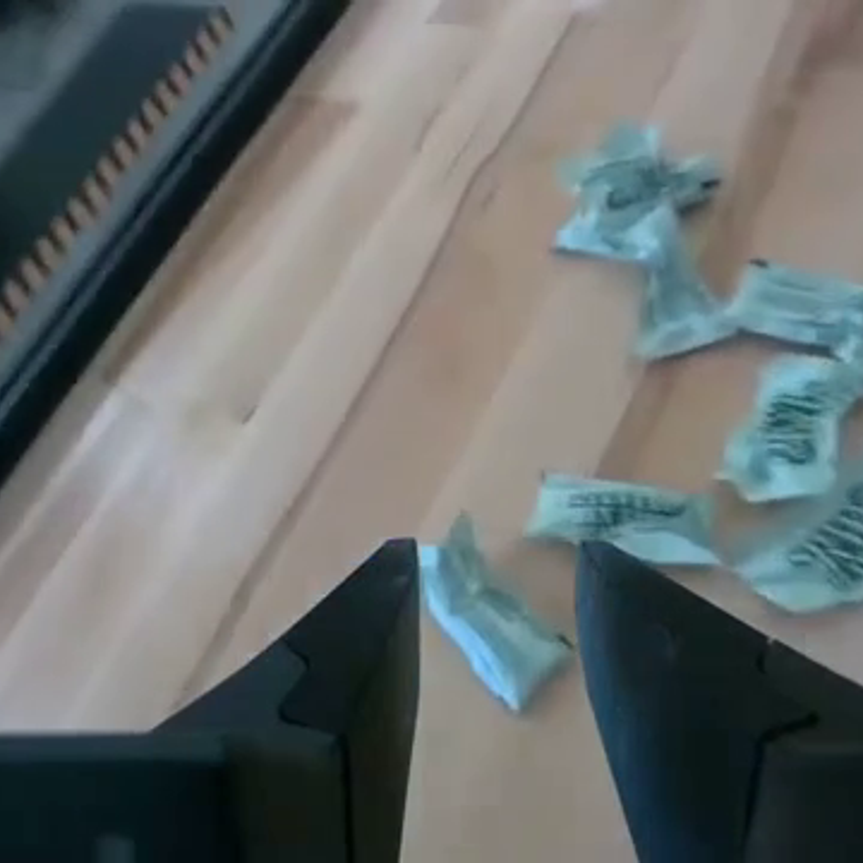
Q: Ignoring the half of the frame that the pale green packet at (782, 447) is missing from, which half remains to look at, right or left?
A: right
Q: Suppose a fan blew on the green-white paper packet at (845, 547) from the side that faces away from the centre of the picture. Which way would it get pushed, right or left?
A: left
Q: Which half of the frame is the better place to drop a tool that must not touch the pale green packet at (782, 447), right or left?
A: left
